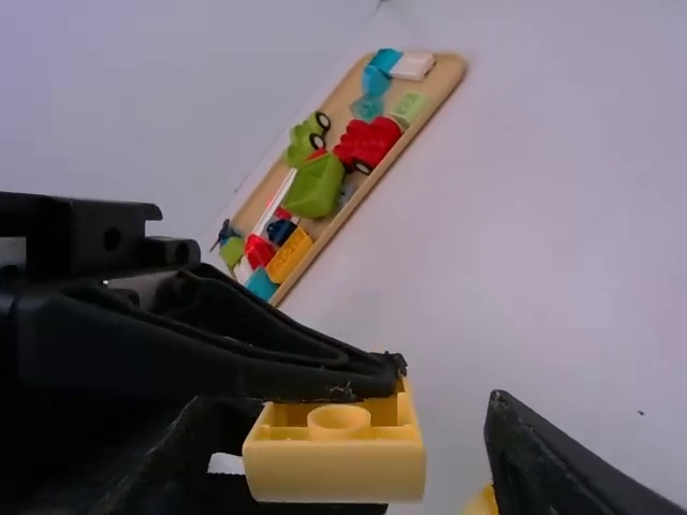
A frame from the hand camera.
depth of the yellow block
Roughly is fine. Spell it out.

three inches

